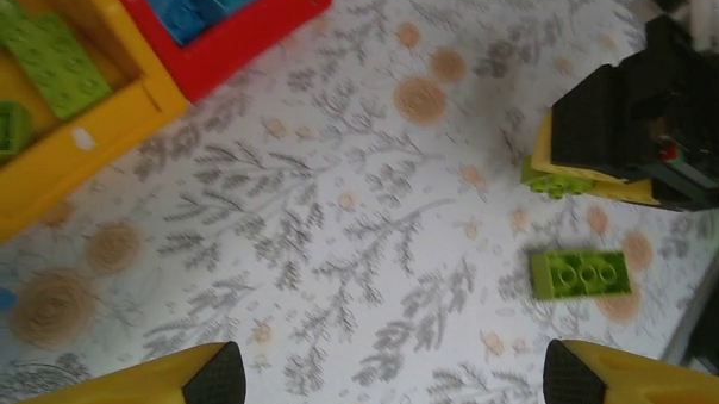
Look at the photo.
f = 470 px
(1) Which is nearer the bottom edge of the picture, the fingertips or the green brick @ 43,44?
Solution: the fingertips
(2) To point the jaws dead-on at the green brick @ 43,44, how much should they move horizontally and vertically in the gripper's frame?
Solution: left by 7.8 inches, up by 1.3 inches
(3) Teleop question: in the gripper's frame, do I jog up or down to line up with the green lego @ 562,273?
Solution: down
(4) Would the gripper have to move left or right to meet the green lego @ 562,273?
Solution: right
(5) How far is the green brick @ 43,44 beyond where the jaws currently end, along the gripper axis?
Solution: 8.0 inches
